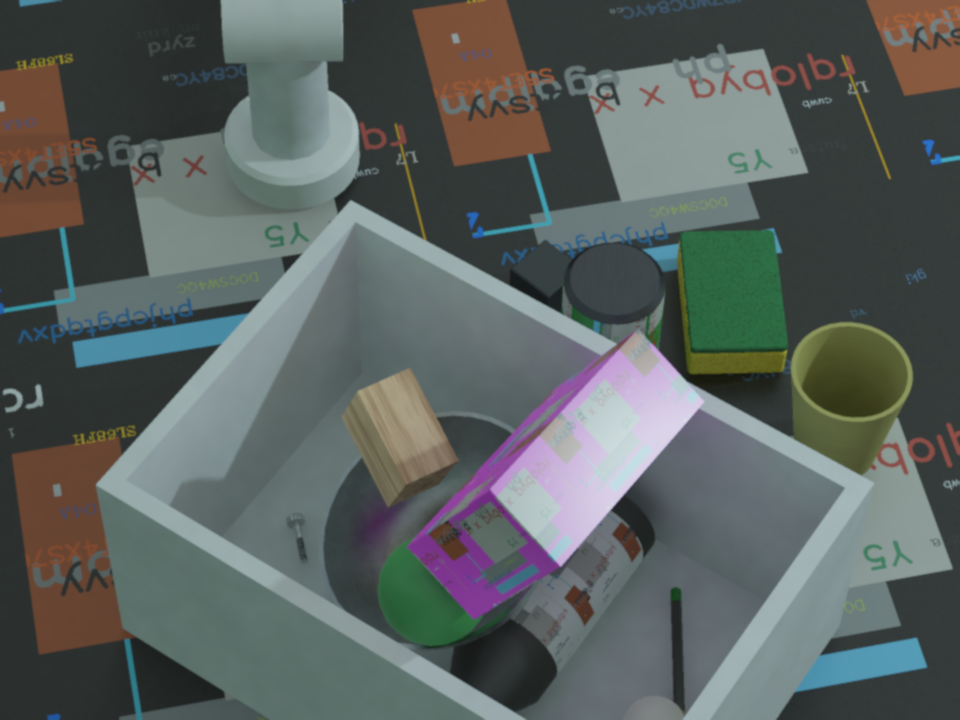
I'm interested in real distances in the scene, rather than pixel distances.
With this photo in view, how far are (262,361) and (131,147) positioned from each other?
337mm

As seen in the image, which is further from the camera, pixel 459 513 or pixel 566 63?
pixel 566 63

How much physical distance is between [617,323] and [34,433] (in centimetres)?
40.4

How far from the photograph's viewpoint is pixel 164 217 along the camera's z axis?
1.93 metres

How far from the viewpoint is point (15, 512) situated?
1784 mm

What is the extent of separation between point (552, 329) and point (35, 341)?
403 millimetres

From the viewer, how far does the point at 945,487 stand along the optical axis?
180.5cm

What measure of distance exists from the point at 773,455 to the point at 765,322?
23.7 cm

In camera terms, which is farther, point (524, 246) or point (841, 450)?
point (524, 246)

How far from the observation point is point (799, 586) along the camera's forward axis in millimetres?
1562

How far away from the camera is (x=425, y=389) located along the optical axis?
5.946ft

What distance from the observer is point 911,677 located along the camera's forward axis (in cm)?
172.2

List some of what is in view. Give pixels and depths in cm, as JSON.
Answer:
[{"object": "block", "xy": [399, 437], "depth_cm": 164.1}, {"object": "bolt", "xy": [296, 525], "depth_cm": 176.8}]

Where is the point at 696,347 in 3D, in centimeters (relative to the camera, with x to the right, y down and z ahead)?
(14.7, -0.8, 183.1)

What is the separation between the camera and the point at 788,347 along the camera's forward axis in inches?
73.62

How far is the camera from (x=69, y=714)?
5.571ft

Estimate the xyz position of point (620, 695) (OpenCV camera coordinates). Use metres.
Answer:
(0.089, 0.212, 1.708)

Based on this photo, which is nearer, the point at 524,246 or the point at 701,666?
the point at 701,666
